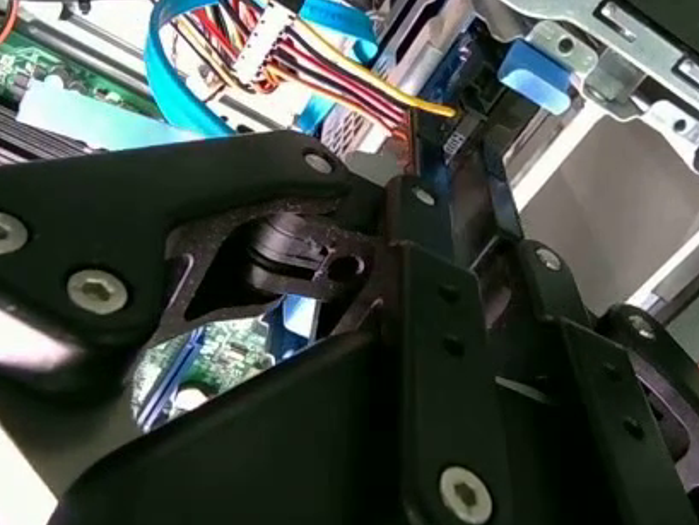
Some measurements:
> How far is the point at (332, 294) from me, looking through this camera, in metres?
Roughly 0.116 metres
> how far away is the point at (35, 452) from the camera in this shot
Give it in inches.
Roughly 2.7 inches
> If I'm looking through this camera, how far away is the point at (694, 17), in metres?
Roughly 0.126 metres
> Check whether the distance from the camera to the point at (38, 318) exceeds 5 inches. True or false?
False
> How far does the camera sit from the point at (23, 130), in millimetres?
Roughly 311 millimetres
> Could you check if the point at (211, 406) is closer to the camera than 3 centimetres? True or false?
False
